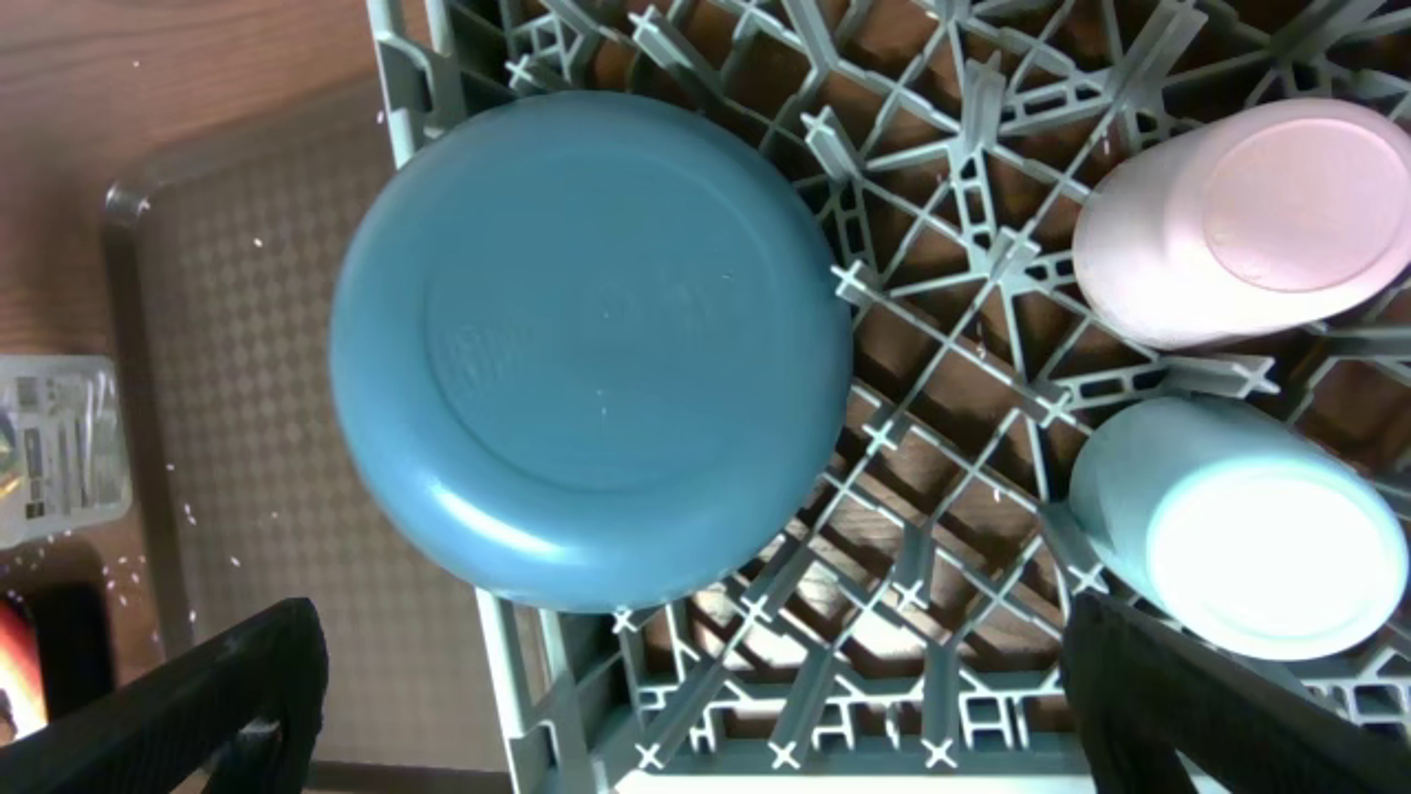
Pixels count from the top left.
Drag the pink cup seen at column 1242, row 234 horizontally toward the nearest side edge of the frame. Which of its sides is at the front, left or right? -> right
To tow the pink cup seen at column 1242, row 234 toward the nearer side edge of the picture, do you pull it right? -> yes
